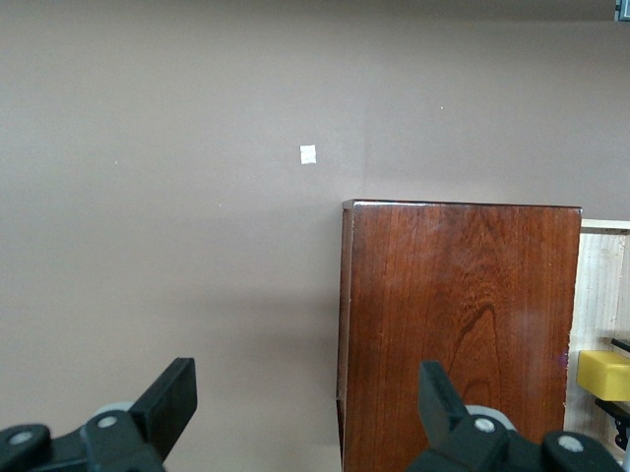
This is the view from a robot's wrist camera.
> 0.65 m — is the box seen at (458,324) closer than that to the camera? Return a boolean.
true
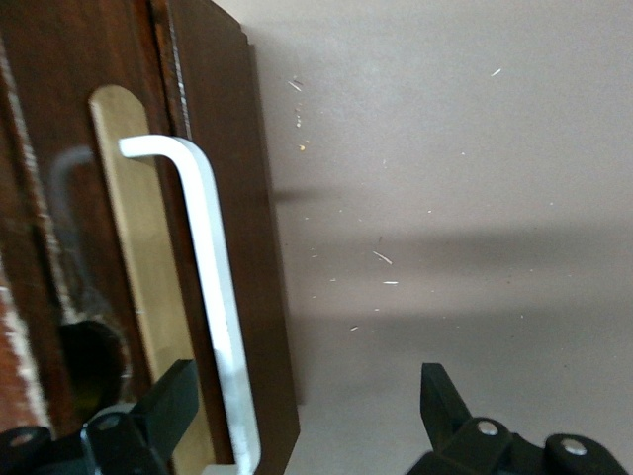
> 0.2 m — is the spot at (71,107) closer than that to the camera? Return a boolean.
true
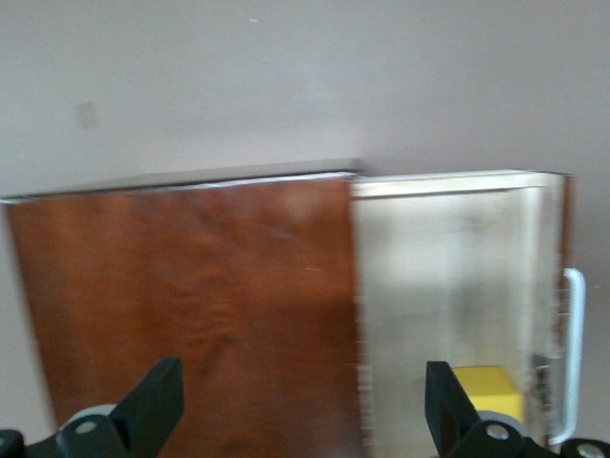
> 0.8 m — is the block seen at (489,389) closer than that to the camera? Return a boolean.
true
